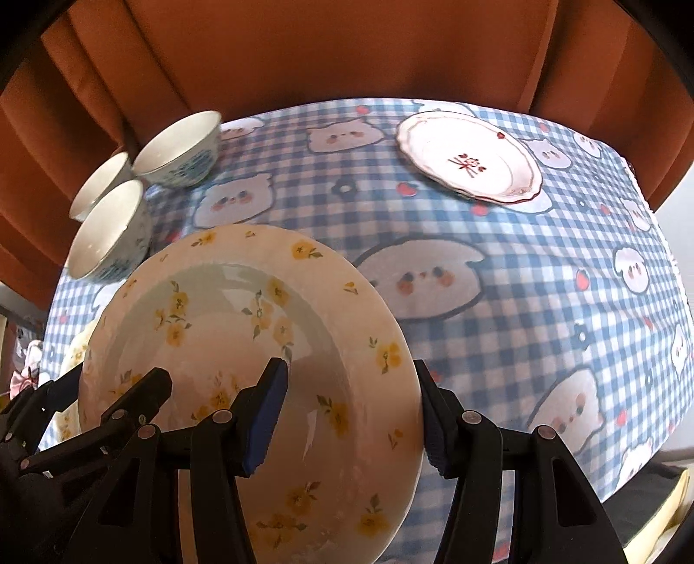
Q1. Point column 168, row 113 vs point column 403, row 387: how much deeper into the scene is the first? Answer in mm. Answer in a sentence.
A1. Subtracting the depth of point column 403, row 387 from that of point column 168, row 113 gives 196mm.

Q2. Which one is closer to the lens, point column 335, row 129 or point column 524, row 479, in this image? Answer in a sentence.
A2. Of point column 335, row 129 and point column 524, row 479, the one in front from the camera's view is point column 524, row 479.

Q3. What depth does the camera see point column 136, row 291 at? Answer in mm. Answer in a sentence.
A3. The distance between the lens and point column 136, row 291 is 129mm.

Q4. What's the difference between how far point column 197, row 177 is and how far point column 261, row 447 is from the camera? Answer in mm. Answer in a sentence.
A4. In this image, point column 197, row 177 is behind point column 261, row 447 by roughly 185mm.

